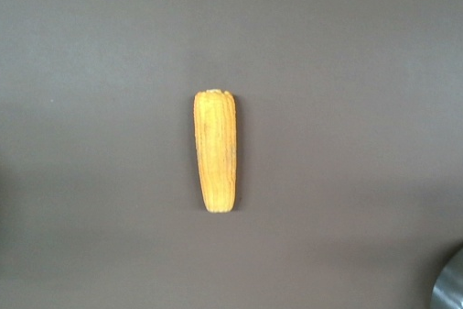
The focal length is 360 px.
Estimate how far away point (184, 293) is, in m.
0.532
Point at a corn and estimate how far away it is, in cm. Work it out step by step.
Position in the image: (215, 121)
Edge pixels: (214, 90), (217, 212)
Span in pixels = √((217 - 214)² + (212 - 90)²) = 122 px
True span ≈ 15.3 cm
Depth = focal length × true span / span in pixels = 360 × 15.3 / 122 = 45.1 cm
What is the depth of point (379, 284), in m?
0.533
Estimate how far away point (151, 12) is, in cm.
43.8
